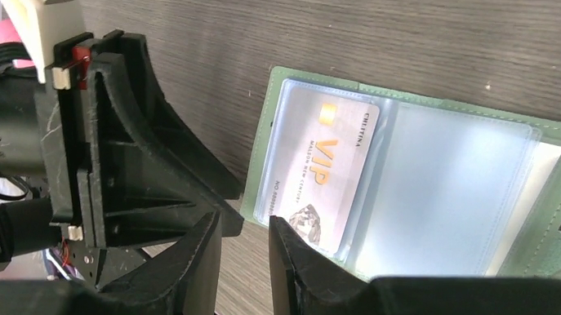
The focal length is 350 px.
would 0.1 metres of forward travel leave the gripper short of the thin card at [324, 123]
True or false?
false
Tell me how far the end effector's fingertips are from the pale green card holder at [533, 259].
12.8 centimetres
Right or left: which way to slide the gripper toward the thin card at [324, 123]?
right
